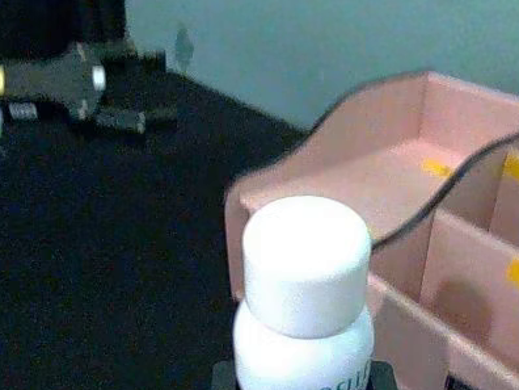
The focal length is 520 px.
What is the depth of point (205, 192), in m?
0.52
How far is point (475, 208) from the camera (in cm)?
30.5
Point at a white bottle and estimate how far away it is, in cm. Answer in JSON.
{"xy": [303, 336], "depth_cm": 12.9}
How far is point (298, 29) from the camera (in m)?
0.62
